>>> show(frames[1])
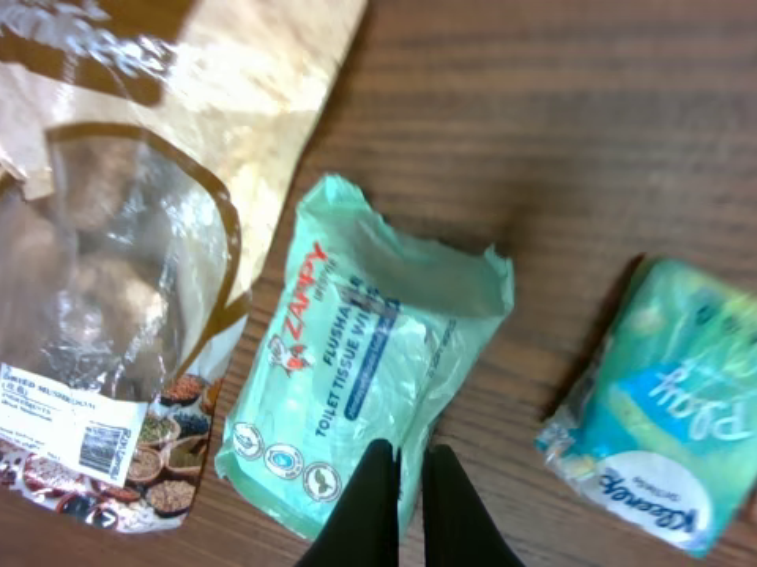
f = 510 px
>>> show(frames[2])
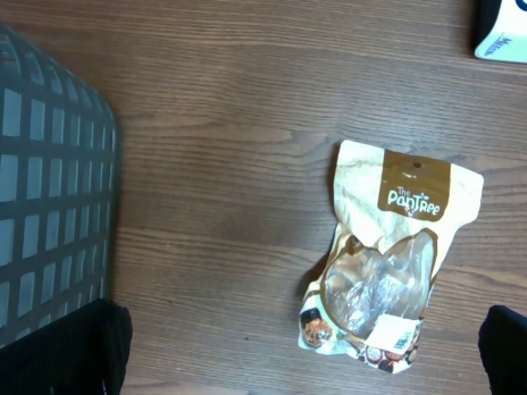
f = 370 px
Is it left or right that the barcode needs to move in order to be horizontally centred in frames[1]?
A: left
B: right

B

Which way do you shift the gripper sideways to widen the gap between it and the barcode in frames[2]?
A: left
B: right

A

